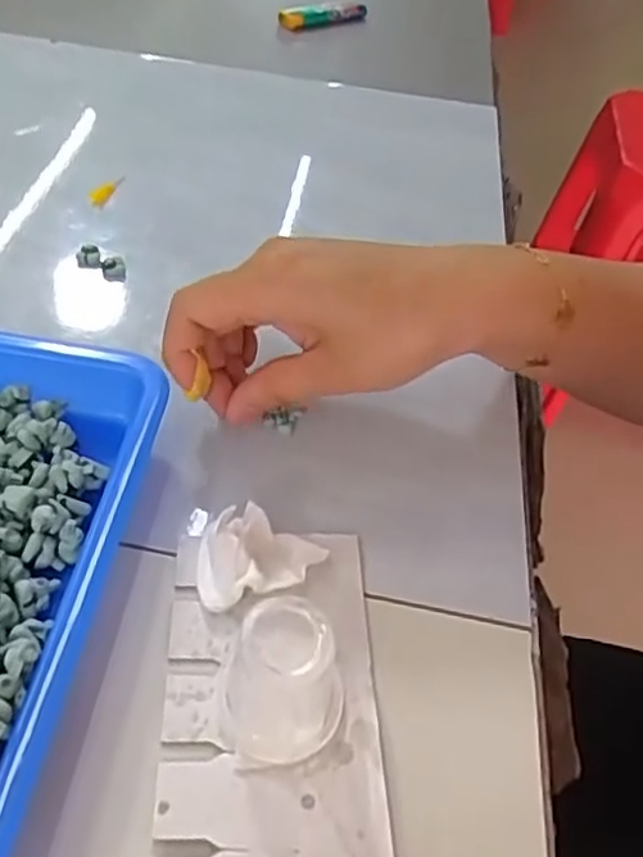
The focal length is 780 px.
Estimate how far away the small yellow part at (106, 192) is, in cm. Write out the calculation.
Edge pixels: (122, 177), (97, 208)
Real span ≈ 2.3 cm
Span in the image = √((122 − 97)² + (208 − 177)²) = 40 px
Depth = focal length × real span / span in the image = 780 × 2.3 / 40 = 44.8 cm
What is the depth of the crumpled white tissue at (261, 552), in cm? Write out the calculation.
Edge pixels: (197, 556), (327, 556)
Real span ≈ 4.5 cm
Span in the image = 327 − 197 = 130 px
Depth = focal length × real span / span in the image = 780 × 4.5 / 130 = 27.0 cm
